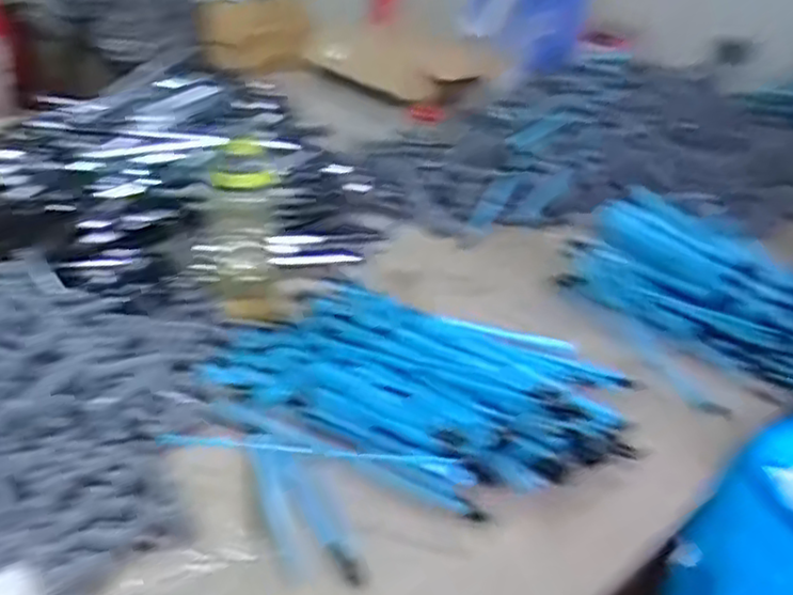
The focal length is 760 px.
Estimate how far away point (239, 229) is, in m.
0.762
